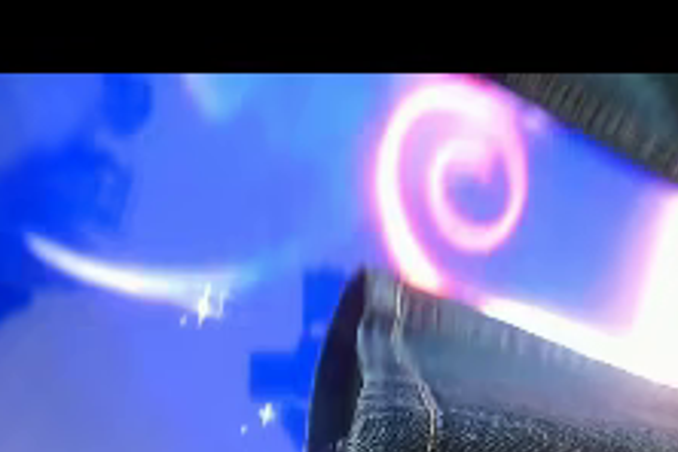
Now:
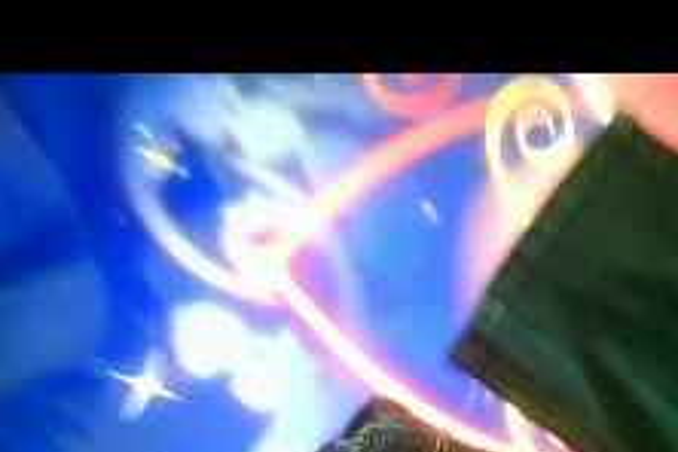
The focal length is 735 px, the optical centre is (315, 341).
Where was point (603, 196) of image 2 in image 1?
out of view
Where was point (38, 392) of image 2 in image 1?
[34, 178]
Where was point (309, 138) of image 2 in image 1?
out of view
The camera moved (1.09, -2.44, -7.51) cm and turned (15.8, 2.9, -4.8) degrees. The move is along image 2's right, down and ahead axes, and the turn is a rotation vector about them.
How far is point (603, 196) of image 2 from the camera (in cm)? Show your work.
In image 1: out of view, so can't triangulate
Depth by eye: about 50.1 cm
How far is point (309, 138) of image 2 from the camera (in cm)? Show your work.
In image 1: out of view, so can't triangulate
Depth by eye: about 51.2 cm
